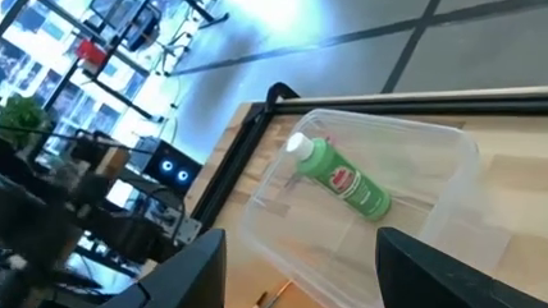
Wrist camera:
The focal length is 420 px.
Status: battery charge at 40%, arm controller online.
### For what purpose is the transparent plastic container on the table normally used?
It is normally used for storing or carrying items.

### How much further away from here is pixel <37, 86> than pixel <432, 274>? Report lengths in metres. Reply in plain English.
Around 4.11 m, I think.

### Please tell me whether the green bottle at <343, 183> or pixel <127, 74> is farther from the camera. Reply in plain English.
Pixel <127, 74>, it's more distant.

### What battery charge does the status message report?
The reported battery charge is 40%.

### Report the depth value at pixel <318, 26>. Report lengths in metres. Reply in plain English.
3.06 m, roughly.

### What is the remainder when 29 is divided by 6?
The remainder is five.

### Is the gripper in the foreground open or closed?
The gripper is open.

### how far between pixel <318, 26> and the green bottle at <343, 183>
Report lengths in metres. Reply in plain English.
roughly 2.73 m

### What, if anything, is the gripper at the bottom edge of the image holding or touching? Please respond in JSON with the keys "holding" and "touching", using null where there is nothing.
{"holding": null, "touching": null}

